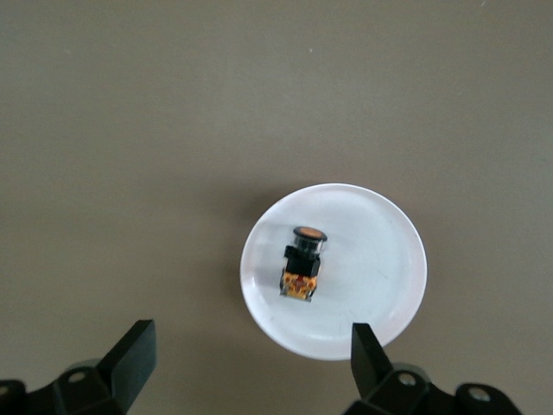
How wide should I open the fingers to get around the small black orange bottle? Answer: Maybe 3.3 centimetres.
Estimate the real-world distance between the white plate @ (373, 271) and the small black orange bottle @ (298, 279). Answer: ~8.1 centimetres
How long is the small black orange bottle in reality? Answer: It's 7.1 centimetres long.
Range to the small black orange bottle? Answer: It's roughly 32.4 centimetres from the lens.
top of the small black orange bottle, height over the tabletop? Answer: Its top is 3.6 centimetres up.
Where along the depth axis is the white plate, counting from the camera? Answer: That's 34.3 centimetres.
